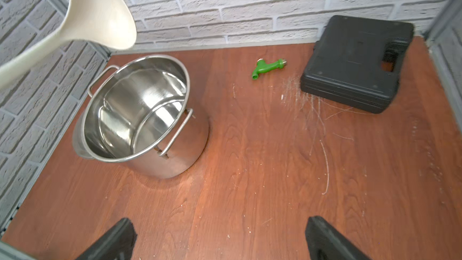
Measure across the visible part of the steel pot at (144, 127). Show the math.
Actual size ≈ 33.0 cm
Edges: (90, 96), (208, 129)
Size in pixels = √((208 - 90)² + (129 - 96)²) = 123 px
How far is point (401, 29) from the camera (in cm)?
44.0
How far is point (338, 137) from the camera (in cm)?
42.1
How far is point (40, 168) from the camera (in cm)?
62.9
